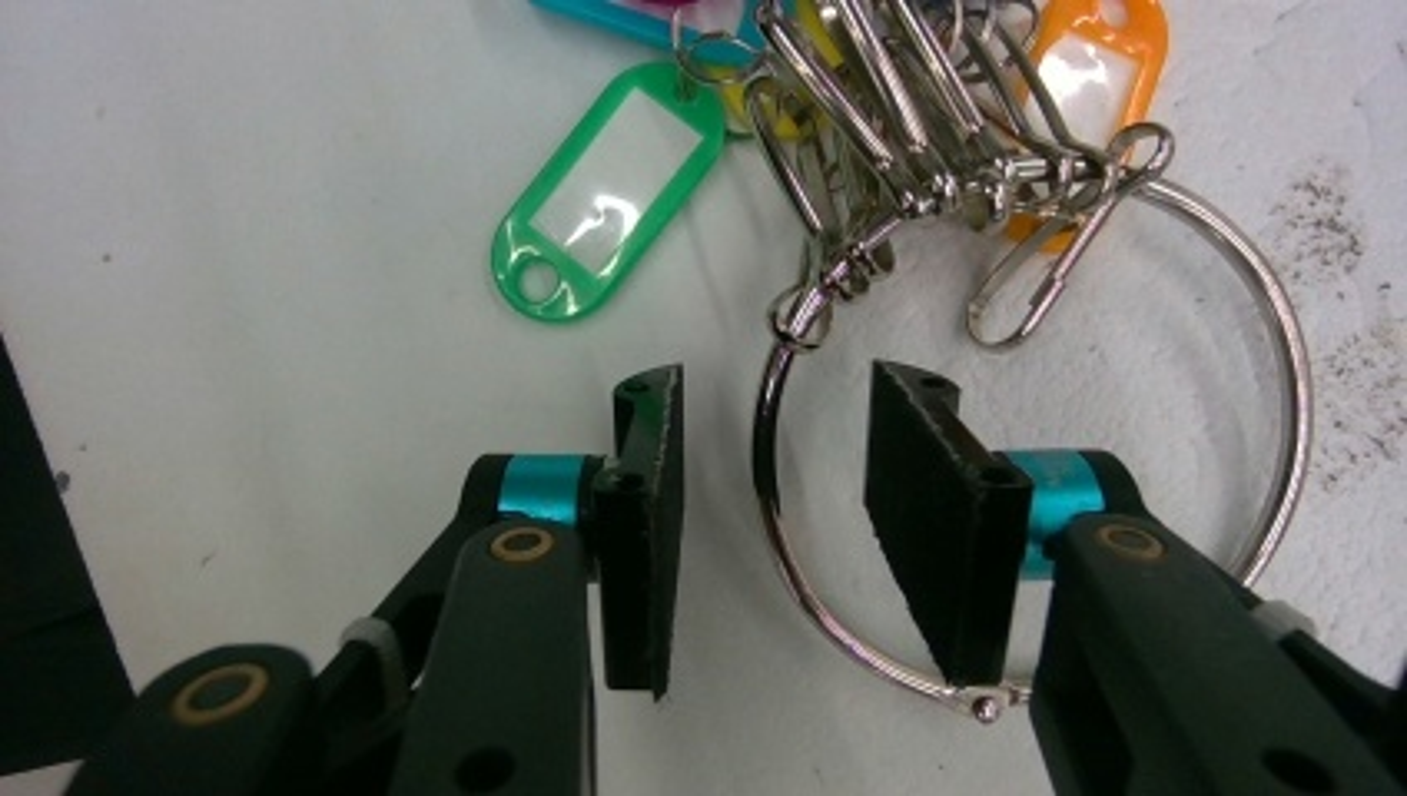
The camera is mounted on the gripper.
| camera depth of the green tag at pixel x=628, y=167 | 0.120 m. |
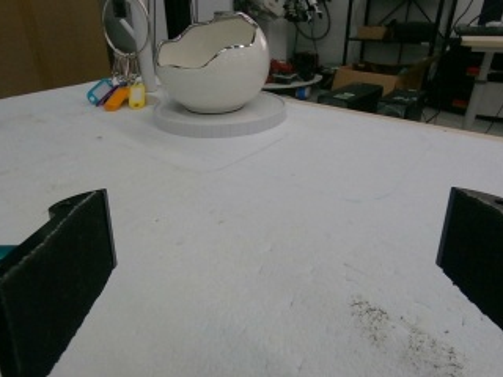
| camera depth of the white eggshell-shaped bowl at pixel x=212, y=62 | 0.347 m. |
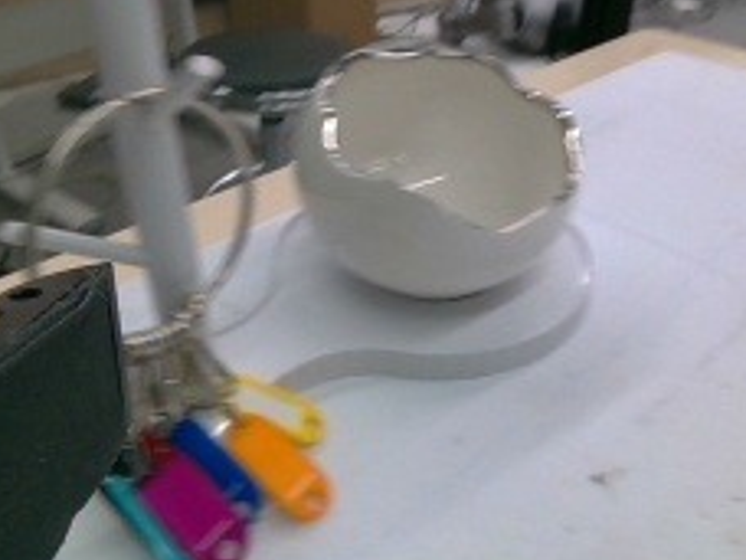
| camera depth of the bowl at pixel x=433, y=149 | 0.381 m. |
